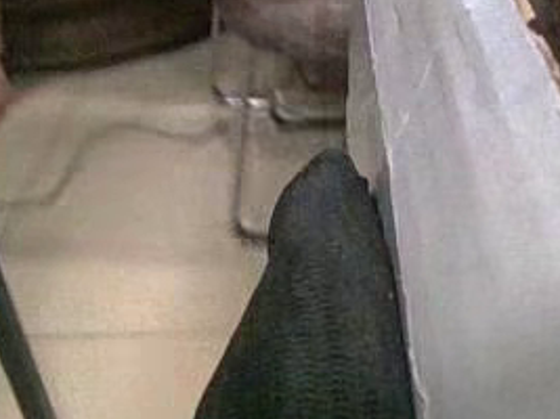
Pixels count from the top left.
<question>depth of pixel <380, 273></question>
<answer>7 cm</answer>
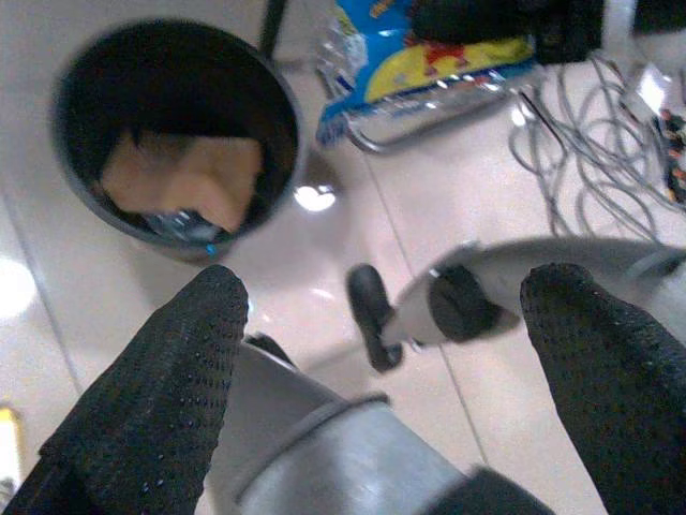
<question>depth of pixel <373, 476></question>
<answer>15 cm</answer>
